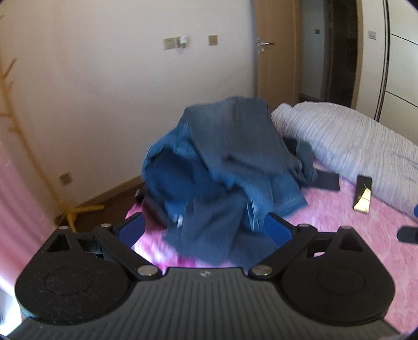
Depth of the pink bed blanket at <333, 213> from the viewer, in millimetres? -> 569 mm
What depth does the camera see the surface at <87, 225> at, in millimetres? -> 1206 mm
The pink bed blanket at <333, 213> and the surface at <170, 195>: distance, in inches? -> 22.0 in
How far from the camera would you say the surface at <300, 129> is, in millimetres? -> 796 mm
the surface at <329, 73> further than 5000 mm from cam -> nope
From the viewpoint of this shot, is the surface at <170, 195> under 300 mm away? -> nope
